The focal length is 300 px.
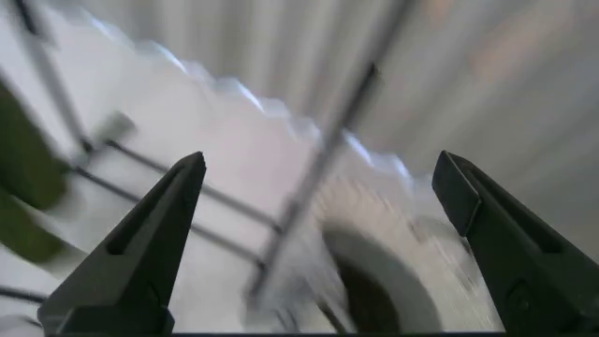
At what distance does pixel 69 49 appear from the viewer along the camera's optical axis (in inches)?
52.52

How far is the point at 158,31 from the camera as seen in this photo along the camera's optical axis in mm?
1358

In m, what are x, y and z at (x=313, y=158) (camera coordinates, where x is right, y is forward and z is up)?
(0.067, 1.334, 0.041)

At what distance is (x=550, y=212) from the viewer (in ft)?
4.063

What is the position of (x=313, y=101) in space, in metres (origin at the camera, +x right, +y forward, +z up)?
(0.064, 1.272, 0.278)

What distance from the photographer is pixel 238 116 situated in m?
1.363

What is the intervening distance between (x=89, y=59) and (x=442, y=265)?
1.572 metres

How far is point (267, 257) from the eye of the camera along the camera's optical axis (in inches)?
39.92

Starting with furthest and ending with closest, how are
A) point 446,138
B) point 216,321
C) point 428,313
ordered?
point 446,138 > point 216,321 > point 428,313

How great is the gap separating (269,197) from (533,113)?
95.5cm

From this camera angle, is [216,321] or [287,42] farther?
[287,42]

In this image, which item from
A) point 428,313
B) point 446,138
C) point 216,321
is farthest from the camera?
point 446,138

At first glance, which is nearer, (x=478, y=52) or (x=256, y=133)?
(x=478, y=52)

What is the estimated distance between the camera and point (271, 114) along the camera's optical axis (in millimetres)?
1422

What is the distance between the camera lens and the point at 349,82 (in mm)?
1168

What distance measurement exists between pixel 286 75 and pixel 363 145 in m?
0.463

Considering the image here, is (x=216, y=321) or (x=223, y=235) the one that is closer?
(x=216, y=321)

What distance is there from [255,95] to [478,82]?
888mm

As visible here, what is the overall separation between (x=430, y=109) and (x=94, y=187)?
48.16 inches

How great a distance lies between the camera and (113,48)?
140.3cm

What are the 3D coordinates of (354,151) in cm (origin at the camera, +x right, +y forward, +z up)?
(26.4, 142.2, 7.9)

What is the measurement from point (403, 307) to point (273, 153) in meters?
0.753

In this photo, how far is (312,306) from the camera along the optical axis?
1.547 feet
